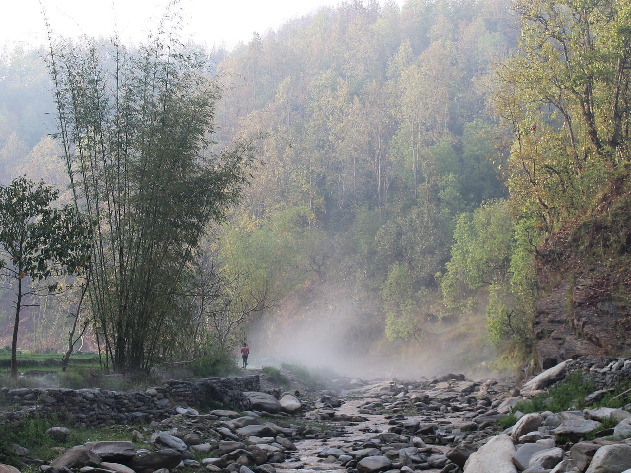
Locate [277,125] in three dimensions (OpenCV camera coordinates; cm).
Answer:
(-485, -1412, 7058)

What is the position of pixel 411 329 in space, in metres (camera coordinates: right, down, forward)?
(7.35, 7.09, 42.10)

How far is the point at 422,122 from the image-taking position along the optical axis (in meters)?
66.4

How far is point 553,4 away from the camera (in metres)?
23.4

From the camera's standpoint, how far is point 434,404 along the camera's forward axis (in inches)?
837

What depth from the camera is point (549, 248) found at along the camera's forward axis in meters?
22.6

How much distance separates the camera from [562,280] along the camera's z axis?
20.9m

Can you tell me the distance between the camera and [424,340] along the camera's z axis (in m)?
43.8

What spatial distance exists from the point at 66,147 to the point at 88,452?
9.65m

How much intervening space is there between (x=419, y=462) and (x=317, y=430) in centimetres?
498

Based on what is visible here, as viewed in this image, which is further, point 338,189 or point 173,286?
point 338,189

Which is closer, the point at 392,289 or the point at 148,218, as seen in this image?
the point at 148,218

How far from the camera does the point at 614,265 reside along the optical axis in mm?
18095

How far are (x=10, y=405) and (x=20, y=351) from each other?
21.6 metres

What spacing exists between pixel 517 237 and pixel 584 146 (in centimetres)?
504

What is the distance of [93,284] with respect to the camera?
1521 cm

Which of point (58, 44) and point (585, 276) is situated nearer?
point (58, 44)

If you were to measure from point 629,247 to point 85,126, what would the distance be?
17.3 m

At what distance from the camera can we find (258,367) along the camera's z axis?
1287 inches

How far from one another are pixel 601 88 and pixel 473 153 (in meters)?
38.8

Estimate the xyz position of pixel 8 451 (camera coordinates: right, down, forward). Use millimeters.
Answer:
(-4705, 3289, 8476)

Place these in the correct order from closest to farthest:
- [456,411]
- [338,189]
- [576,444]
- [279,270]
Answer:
[576,444] < [456,411] < [279,270] < [338,189]

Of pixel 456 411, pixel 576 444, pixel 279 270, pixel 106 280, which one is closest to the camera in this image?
pixel 576 444
